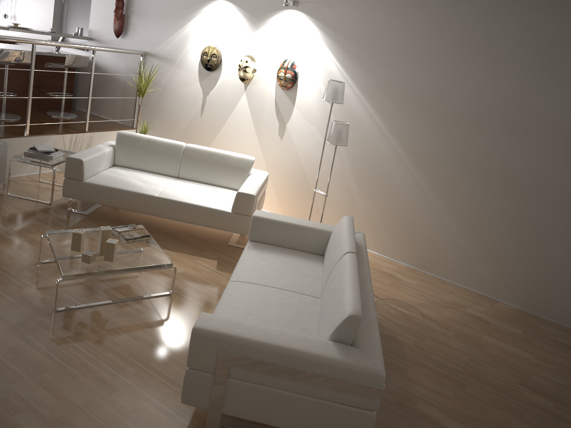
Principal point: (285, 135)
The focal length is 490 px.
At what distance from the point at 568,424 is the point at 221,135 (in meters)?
4.24

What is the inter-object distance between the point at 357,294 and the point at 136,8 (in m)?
5.29

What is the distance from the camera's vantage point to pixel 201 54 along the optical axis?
5938 mm

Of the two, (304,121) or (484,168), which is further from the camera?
(304,121)

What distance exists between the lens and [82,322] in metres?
3.05

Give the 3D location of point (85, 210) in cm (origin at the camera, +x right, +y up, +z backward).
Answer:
(-195, -73, -475)

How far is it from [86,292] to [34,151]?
6.58ft

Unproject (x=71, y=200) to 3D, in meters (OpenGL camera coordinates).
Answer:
(-2.06, -0.63, -4.71)

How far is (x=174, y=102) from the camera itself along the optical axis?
6253mm

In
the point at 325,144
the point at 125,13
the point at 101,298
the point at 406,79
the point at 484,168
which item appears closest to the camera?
the point at 101,298

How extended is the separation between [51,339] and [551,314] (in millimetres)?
3914

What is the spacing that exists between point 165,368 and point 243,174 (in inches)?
92.8

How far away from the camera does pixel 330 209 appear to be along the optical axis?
17.1ft

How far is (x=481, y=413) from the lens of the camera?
2.87 m

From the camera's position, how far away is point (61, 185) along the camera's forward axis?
5268 mm

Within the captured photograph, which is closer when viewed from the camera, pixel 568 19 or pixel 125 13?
pixel 568 19

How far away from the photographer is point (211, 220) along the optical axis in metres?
4.37

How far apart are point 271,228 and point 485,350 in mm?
1798

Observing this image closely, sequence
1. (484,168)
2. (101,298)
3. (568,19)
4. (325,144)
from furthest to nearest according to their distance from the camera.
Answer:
1. (325,144)
2. (484,168)
3. (568,19)
4. (101,298)

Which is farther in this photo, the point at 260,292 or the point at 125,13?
the point at 125,13

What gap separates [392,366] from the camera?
317 centimetres

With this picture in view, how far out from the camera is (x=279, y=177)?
552cm

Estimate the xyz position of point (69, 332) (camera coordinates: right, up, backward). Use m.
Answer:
(-1.29, -1.18, -2.93)
